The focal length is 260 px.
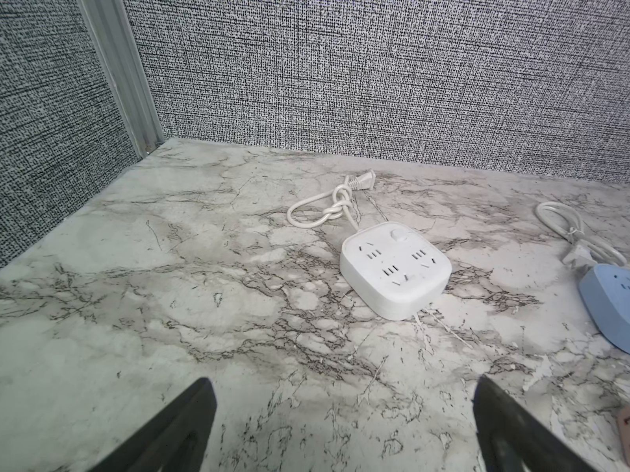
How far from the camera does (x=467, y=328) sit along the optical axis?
24.1 centimetres

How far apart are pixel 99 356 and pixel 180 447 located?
0.632 feet

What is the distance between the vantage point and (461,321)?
24.6 cm

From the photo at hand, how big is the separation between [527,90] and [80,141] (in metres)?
0.766

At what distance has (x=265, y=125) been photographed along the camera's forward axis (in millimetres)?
544

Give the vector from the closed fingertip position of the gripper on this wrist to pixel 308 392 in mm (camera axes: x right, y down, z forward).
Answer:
(-13, 59, 108)

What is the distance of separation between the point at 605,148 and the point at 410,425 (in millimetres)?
697

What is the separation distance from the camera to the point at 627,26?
1.292 feet

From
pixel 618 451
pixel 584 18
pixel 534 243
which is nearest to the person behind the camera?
pixel 618 451

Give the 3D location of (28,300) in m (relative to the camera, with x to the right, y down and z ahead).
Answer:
(-0.251, 0.054, 0.261)

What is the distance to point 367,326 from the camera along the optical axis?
24.2cm

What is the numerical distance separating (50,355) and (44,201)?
0.892 ft

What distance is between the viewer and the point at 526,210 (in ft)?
1.311

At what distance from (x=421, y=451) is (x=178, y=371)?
0.186 meters

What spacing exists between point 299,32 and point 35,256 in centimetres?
45.5

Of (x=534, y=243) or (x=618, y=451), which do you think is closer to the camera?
(x=618, y=451)

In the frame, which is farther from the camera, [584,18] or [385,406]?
[584,18]

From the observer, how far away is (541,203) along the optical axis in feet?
1.367

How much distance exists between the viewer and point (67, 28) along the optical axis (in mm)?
419

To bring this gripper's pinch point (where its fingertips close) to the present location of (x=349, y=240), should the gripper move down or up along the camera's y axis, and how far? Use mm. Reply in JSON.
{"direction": "up", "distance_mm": 47}

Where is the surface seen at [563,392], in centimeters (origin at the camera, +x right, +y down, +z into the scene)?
(20.7, 12.2, 19.6)

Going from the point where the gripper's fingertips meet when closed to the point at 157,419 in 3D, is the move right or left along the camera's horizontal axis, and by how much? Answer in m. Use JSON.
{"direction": "left", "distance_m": 0.051}

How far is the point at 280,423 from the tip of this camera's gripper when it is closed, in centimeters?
12.1

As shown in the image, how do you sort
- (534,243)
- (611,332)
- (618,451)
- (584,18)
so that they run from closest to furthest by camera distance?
(618,451) < (611,332) < (534,243) < (584,18)

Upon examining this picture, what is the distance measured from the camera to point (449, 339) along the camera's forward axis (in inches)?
9.15

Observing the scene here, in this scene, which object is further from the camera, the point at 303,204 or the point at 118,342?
the point at 303,204

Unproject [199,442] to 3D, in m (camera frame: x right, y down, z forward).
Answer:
(-0.037, 0.062, 0.088)
